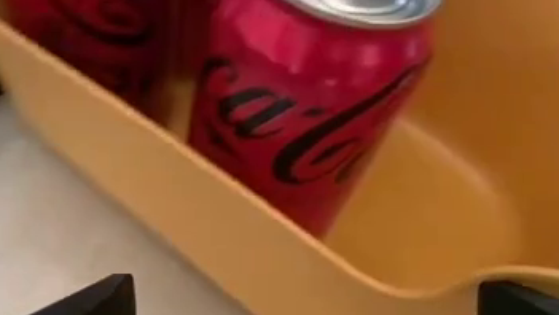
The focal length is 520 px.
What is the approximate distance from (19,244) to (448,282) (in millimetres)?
186

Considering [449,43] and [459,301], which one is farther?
[449,43]

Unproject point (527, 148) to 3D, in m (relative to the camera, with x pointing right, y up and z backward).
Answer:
(0.123, 0.004, -0.265)

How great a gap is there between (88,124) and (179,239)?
0.166ft

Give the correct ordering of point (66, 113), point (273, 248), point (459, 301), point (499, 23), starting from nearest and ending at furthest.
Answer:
point (459, 301)
point (273, 248)
point (66, 113)
point (499, 23)

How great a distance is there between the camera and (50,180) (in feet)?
0.711

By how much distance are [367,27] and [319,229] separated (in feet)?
0.282

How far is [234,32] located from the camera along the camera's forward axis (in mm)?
138

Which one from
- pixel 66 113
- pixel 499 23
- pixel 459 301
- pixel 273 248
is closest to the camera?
pixel 459 301

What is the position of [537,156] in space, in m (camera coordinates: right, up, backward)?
(0.126, 0.000, -0.262)

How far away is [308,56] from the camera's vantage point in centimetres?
13.2

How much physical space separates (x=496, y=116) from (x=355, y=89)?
0.535 ft

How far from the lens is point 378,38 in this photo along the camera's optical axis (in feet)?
0.434

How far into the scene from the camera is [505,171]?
0.908 ft

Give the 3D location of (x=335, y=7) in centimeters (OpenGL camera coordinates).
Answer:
(1.3, 3.5, -12.7)

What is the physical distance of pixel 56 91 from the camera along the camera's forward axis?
0.164 meters

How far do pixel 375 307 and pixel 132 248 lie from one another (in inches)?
4.41

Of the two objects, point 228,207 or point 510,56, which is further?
point 510,56

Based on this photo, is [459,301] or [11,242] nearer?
[459,301]

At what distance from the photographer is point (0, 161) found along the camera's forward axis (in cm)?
21.6

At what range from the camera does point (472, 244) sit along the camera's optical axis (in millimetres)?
256

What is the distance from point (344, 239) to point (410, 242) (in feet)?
0.109

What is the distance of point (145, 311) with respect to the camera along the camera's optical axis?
0.616 ft
